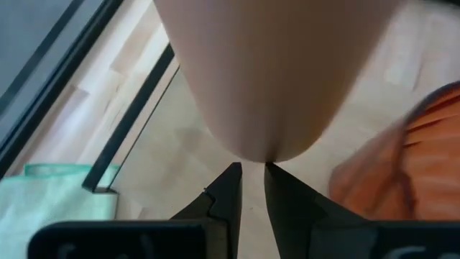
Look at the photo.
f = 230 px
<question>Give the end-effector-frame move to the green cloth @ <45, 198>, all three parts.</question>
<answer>11.5 inches left / 6.3 inches down / 7.7 inches forward</answer>
